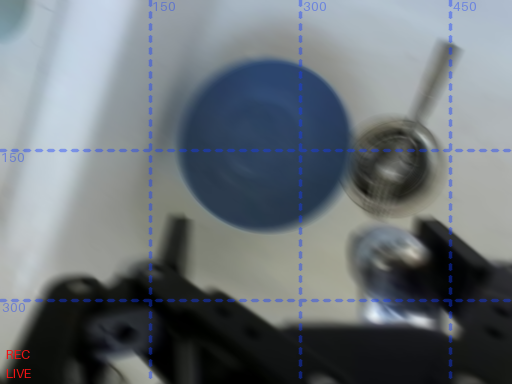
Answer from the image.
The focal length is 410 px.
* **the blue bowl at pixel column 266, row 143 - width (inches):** 6.7
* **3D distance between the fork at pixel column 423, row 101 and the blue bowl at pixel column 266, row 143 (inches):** 7.0
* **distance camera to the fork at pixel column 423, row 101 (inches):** 17.8
